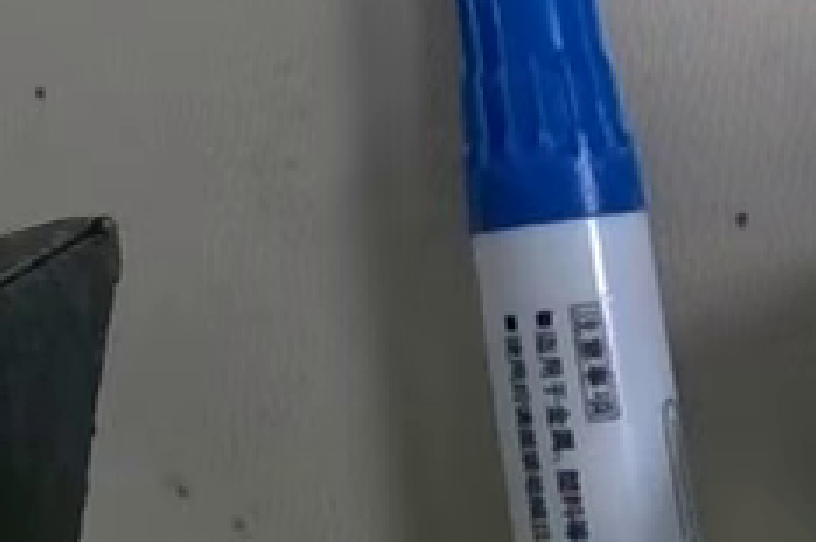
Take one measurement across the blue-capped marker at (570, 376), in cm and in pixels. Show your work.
Real size: about 1.3 cm
Edge pixels: (490, 388), (671, 362)
Apparent size = sqrt((671 - 490)^2 + (388 - 362)^2) = 183 px
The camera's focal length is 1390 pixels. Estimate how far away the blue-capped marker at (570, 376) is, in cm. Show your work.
Distance from the camera = focal length * real size / apparent size = 1390 * 1.3 / 183 = 9.9 cm
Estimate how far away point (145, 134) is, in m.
0.120
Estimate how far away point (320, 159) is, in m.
0.116
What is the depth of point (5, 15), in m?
0.124
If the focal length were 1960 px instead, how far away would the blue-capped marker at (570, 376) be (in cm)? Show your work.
Distance from the camera = focal length * real size / apparent size = 1960 * 1.3 / 183 = 13.9 cm
